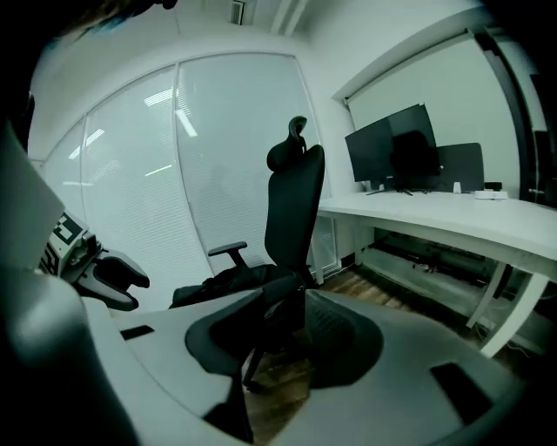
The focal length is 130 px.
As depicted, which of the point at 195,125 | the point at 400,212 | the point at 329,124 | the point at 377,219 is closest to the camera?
the point at 400,212

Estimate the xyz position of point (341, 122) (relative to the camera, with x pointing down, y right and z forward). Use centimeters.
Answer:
(-109.8, 69.6, 118.2)

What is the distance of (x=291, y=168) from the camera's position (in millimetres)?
573

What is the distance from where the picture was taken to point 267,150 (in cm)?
103.0

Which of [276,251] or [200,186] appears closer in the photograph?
[276,251]

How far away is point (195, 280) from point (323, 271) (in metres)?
1.231

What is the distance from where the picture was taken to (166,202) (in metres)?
0.836

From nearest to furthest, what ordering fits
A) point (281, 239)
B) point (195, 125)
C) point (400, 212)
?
point (400, 212), point (281, 239), point (195, 125)

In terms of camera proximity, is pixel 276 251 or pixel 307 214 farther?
pixel 276 251

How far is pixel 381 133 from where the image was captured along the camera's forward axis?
2.125ft

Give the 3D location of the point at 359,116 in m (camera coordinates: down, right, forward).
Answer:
(-1.136, 0.876, 1.068)

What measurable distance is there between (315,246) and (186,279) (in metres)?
1.169

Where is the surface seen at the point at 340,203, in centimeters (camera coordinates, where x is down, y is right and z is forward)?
(-11.0, 38.2, 76.6)

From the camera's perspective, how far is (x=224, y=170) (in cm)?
94.9

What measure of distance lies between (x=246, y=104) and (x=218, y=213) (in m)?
0.976

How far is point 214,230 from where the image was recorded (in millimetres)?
980

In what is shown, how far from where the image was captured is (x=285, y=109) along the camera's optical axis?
1020 millimetres

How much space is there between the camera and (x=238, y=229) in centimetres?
104.0

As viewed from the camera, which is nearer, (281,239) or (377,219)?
(377,219)

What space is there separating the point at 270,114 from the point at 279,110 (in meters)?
0.113

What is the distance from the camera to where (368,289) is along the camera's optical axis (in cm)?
95.8

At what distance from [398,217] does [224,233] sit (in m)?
1.067

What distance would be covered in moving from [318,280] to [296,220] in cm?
97.6
